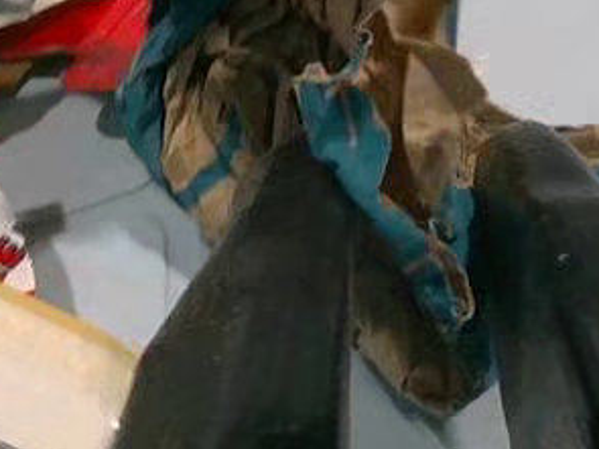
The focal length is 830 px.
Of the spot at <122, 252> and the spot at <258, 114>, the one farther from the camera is the spot at <122, 252>.
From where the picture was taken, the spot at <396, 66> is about 84 millimetres away.
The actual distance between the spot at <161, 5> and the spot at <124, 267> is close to 48 millimetres.
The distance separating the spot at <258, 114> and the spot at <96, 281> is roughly 44 millimetres.
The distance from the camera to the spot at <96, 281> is 153 millimetres.
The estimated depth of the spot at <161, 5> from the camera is 143 millimetres.
